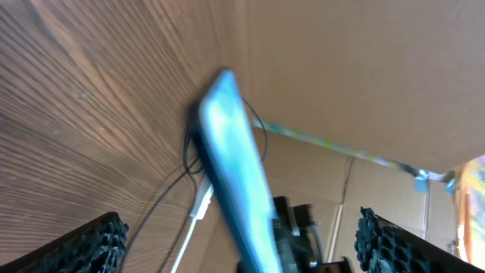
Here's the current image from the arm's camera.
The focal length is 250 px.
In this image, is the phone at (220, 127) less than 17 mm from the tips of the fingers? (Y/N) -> N
